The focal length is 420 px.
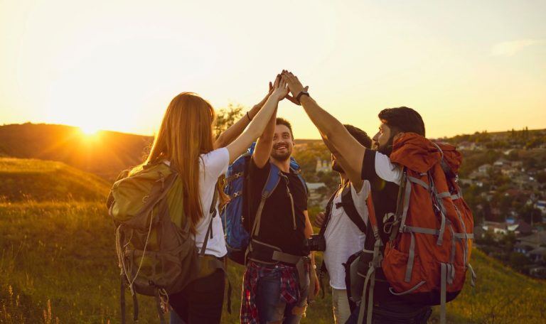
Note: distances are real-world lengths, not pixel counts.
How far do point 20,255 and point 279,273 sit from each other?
244 inches

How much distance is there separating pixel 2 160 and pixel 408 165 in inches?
1066

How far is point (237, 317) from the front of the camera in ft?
23.1

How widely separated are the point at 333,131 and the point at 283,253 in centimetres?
158

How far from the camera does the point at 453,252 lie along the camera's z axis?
2547 mm

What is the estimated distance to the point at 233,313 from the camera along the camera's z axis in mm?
7277

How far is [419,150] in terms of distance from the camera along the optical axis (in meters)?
2.60

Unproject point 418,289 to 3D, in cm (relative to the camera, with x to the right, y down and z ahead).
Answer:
(87, 77, 254)

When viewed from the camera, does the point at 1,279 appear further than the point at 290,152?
Yes

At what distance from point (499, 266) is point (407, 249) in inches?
1137

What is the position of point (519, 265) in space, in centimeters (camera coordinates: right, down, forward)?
(3900, 1638, 6700)

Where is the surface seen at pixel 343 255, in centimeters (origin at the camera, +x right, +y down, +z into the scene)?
(63, 84, 379)

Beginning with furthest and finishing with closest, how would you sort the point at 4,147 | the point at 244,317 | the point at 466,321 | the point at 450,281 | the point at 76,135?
the point at 76,135 → the point at 4,147 → the point at 466,321 → the point at 244,317 → the point at 450,281

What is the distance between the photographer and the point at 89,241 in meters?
9.07

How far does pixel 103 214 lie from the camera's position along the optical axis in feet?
35.6

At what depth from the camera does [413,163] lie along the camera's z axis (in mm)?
2586

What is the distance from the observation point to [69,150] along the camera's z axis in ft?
228

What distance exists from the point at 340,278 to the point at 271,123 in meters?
1.51

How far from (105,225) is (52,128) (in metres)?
72.3

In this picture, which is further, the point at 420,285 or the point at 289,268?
the point at 289,268

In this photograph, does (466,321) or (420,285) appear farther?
(466,321)

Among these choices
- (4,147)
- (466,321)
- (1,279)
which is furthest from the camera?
(4,147)

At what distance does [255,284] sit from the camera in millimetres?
3869
